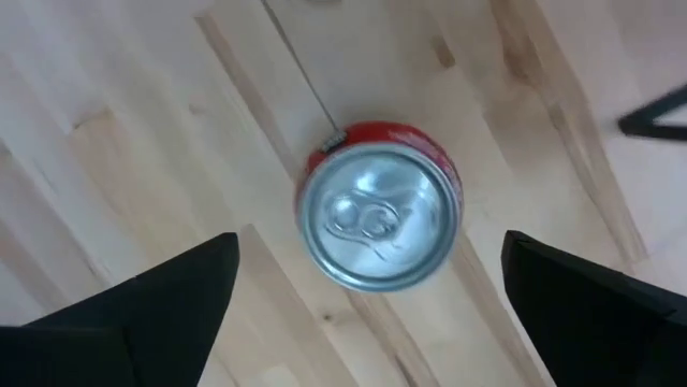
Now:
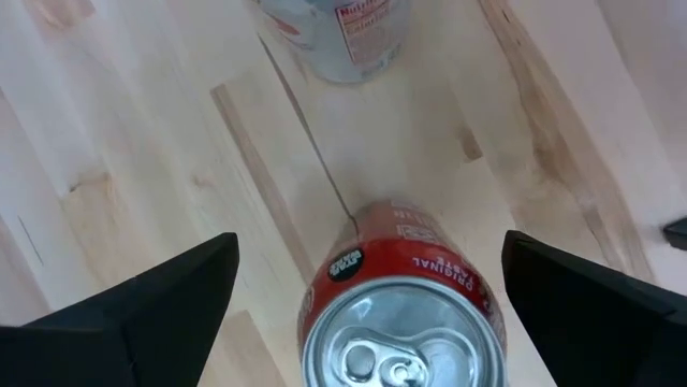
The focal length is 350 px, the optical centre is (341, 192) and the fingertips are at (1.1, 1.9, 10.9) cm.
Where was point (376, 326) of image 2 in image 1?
[357, 187]
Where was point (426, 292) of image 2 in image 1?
[399, 159]
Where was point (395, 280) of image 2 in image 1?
[375, 147]
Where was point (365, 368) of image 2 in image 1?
[349, 219]
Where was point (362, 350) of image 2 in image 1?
[347, 206]
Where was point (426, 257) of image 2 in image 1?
[400, 131]
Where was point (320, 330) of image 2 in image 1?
[314, 191]
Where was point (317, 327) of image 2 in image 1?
[311, 190]
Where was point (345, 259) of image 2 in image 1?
[332, 139]
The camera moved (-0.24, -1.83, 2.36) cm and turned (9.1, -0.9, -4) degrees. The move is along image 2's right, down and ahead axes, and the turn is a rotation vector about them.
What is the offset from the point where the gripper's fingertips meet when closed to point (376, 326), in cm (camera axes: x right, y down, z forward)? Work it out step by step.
Same point in image 1: (357, 187)
Lens distortion: small
Without the rotation = (357, 187) rotated by (-9.1, 0.9, 4) degrees = (361, 244)
Parallax in y = 244 - 326 = -82 px
Pixels from centre = 244 - 192 = 52 px
Depth = (focal length · move down - pixels from centre · move ahead) / parallax = (350 · (-1.83) - 52 · 2.36) / (-82) = (-640.5 - 122.72) / (-82) = -763.22 / (-82) = 9.3 cm
Right of the camera = (x - centre x) · depth / focal length = (376 - 341) · 9.3 / 350 = 0.9 cm
Down from the camera = (y - centre y) · depth / focal length = (326 - 192) · 9.3 / 350 = 3.6 cm
Offset = (right, down, depth) - fingertips = (0.9, 3.6, 9.3) - (1.1, 1.9, 10.9) = (-0.2, 1.7, -1.6) cm
Between the fingers? maybe
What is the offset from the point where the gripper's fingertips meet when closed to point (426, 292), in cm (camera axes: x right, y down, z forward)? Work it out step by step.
Same point in image 1: (399, 159)
Lens distortion: small
Without the rotation = (399, 159) rotated by (-9.1, 0.9, 4) degrees = (405, 219)
Parallax in y = 219 - 292 = -73 px
Pixels from centre = 219 - 192 = 27 px
Depth = (focal length · move down - pixels from centre · move ahead) / parallax = (350 · (-1.83) - 27 · 2.36) / (-73) = (-640.5 - 63.72) / (-73) = -704.22 / (-73) = 9.6 cm
Right of the camera = (x - centre x) · depth / focal length = (426 - 341) · 9.6 / 350 = 2.3 cm
Down from the camera = (y - centre y) · depth / focal length = (292 - 192) · 9.6 / 350 = 2.7 cm
Offset = (right, down, depth) - fingertips = (2.3, 2.7, 9.6) - (1.1, 1.9, 10.9) = (1.2, 0.8, -1.3) cm
Between the fingers? yes
